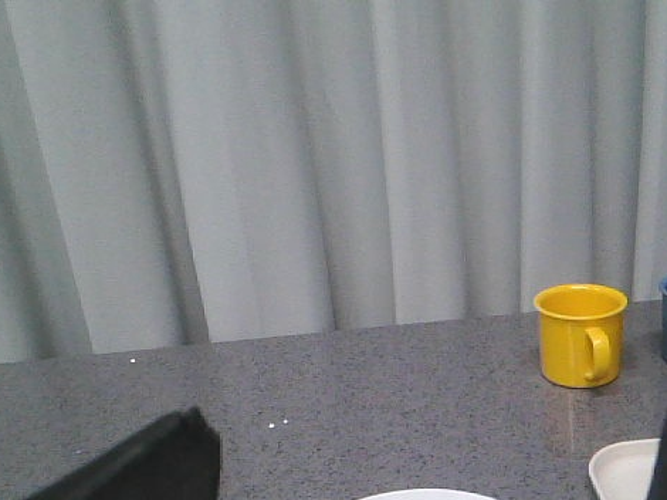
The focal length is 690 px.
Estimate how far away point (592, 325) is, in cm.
55.1
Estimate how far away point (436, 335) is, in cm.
70.6
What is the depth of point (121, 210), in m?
0.674
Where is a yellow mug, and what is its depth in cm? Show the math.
Pixel: (572, 355)
Edge pixels: (581, 284), (581, 387)
Apparent size = 387 - 284 = 103 px
True size ≈ 9.3 cm
Depth = focal length × true size / apparent size = 690 × 9.3 / 103 = 62.3 cm
